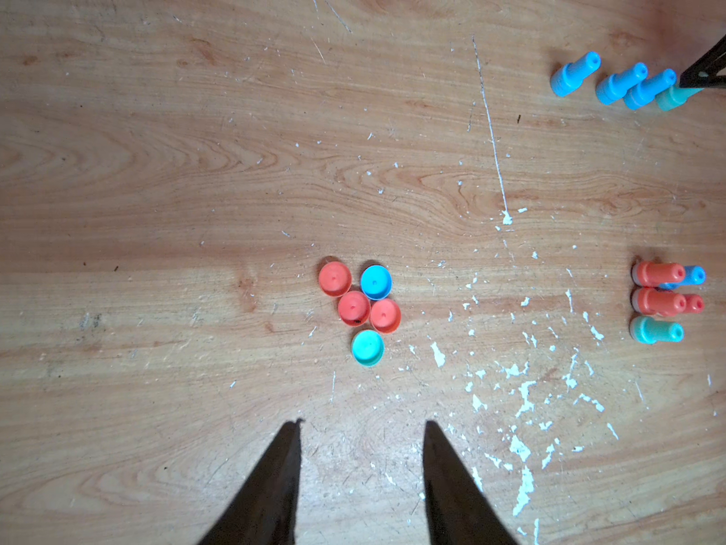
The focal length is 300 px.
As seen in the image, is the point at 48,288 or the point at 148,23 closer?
the point at 48,288

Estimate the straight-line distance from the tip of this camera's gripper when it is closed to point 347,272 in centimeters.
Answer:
15.9

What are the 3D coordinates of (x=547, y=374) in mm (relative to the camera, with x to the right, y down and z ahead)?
(173, 89, 292)

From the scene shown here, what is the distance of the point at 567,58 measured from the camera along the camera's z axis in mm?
332

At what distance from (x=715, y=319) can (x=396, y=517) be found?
411mm

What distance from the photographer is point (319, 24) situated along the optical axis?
0.864 feet

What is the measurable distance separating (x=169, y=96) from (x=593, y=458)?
1.553 ft

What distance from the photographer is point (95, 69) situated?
0.22m

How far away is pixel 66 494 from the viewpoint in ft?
0.64

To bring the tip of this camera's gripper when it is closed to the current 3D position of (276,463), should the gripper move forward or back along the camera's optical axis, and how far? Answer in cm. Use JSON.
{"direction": "back", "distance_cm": 2.0}

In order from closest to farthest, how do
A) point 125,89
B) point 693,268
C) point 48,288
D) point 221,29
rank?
point 48,288, point 125,89, point 221,29, point 693,268

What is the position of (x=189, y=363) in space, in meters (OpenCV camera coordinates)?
(-0.124, 0.061, 0.218)

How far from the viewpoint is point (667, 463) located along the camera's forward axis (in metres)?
0.32

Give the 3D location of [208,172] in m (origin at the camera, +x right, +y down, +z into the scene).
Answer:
(-0.118, -0.072, 0.231)

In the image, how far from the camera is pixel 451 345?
0.27m

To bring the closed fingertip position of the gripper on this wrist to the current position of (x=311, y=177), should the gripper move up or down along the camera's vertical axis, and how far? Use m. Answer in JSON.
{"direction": "up", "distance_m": 0.122}

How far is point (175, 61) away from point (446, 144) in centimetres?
23.4

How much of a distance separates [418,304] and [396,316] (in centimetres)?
2.4

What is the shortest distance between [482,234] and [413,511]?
227 millimetres

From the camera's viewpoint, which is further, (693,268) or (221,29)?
(693,268)

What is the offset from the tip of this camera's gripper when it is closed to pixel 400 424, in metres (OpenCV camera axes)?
(0.033, 0.068, 0.157)

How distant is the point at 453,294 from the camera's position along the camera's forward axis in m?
0.28

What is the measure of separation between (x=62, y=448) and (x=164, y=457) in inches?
2.39

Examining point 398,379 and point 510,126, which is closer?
point 398,379

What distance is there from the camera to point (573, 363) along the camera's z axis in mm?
300

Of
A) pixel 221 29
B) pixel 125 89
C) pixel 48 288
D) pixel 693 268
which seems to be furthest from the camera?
pixel 693 268

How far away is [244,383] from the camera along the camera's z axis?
0.23 m
